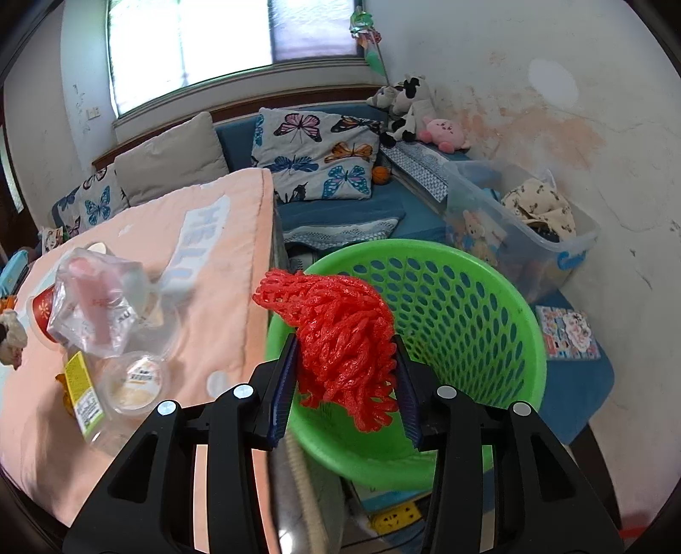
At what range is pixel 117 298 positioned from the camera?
0.18 m

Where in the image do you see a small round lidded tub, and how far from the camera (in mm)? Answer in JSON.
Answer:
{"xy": [136, 382], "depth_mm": 159}

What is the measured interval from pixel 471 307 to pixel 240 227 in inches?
13.53

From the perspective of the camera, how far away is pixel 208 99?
1377 millimetres

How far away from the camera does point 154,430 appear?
5.0cm

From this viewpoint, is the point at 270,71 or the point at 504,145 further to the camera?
the point at 270,71

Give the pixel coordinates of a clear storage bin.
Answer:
(519, 229)

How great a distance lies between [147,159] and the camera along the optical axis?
35.11 inches

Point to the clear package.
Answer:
(95,302)

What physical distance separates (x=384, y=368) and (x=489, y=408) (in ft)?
0.16

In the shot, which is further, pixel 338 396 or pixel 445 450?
pixel 338 396

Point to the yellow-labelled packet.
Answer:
(83, 392)

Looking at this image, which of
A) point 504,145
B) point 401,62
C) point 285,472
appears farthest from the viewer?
point 401,62

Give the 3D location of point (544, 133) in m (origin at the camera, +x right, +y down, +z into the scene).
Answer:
(0.612, -0.431, 0.531)

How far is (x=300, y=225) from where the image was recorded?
924 mm

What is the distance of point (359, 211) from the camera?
96.1 cm

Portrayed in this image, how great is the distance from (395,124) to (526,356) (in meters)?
1.21

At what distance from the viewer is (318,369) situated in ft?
0.35

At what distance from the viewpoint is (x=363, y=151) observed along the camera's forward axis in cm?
110.4

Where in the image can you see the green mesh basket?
(451, 307)

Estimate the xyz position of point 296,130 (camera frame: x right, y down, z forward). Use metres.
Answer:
(-0.205, -0.639, 1.026)

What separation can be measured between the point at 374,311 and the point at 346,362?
2.8 centimetres

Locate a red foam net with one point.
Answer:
(337, 337)
